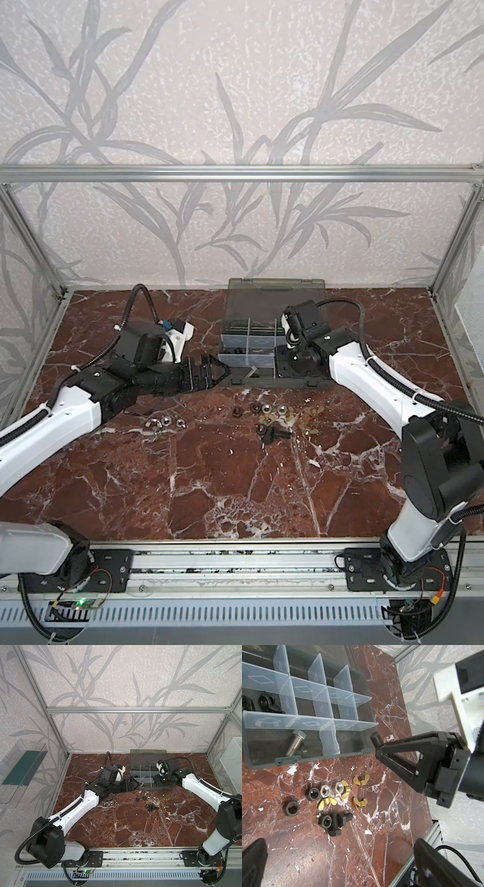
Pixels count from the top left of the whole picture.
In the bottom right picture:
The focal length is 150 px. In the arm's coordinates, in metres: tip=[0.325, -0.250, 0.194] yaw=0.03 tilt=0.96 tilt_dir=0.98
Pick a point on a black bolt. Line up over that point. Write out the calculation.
Black bolt: at (341, 821)
Going straight down, the gripper lands at: (266, 824)
Error right in the image ≈ 0.136 m
Error up in the image ≈ -0.002 m
Image right, in the arm's axes = (cos(yaw), sin(yaw)) = (cos(0.03), sin(0.03)) = (1.000, 0.030)
Image up, in the arm's axes = (-sin(yaw), cos(yaw)) = (-0.030, 1.000)
Move = error right × image right + error up × image up = 0.136 × (1.000, 0.030) + (-0.002) × (-0.030, 1.000) = (0.136, 0.002) m
New position = tip + move = (0.325, -0.250) + (0.136, 0.002) = (0.461, -0.248) m
Distance to move = √(0.136² + 0.002²) = 0.136 m
Already lined up (within 0.02 m)? 0.136 ≥ 0.02, so no
